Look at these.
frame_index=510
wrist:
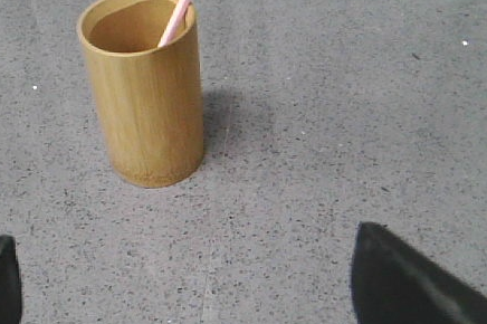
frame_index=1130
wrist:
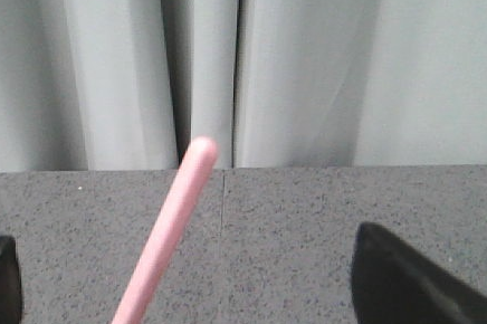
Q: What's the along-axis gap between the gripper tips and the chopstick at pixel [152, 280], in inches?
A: ~1.6 in.
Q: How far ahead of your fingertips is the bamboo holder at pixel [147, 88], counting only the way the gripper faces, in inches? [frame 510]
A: ~9.4 in.
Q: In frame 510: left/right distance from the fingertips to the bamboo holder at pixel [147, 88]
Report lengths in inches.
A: Left 1.1 in.
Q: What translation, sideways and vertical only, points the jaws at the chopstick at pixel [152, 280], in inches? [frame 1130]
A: Left 0.5 in, down 1.3 in.
